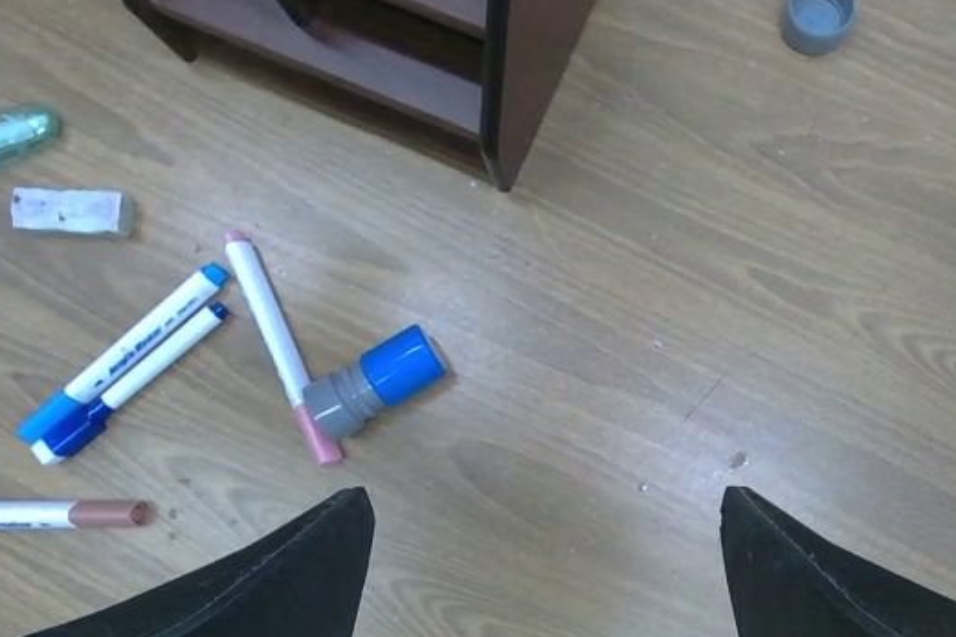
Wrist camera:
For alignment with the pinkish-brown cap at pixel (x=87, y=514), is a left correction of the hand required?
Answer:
Yep
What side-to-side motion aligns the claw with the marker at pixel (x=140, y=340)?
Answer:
Left: 20.0cm
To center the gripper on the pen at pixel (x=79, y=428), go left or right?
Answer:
Left
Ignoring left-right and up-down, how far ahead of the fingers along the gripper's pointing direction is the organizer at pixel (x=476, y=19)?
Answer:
20.8cm
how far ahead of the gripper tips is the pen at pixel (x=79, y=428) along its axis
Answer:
13.3cm
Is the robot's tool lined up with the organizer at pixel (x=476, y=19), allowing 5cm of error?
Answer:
Yep
